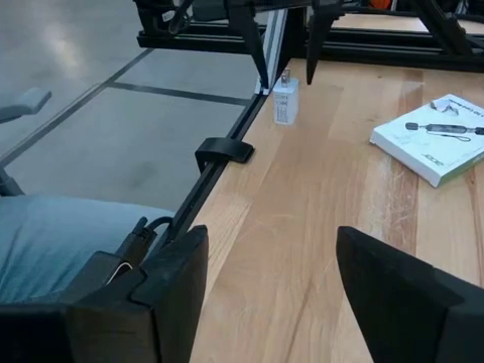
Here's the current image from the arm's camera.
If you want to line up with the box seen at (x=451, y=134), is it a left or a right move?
right
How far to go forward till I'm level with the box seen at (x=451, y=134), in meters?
0.22 meters
